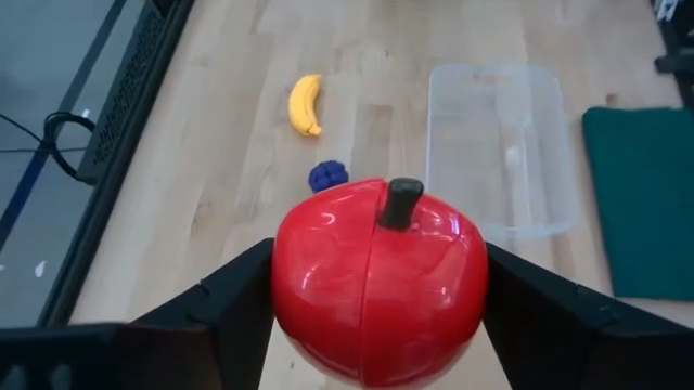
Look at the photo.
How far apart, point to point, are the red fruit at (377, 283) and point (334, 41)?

0.528 meters

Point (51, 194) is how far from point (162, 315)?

1.847 meters

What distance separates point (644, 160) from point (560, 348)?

0.464 meters

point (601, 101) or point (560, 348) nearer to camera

point (560, 348)

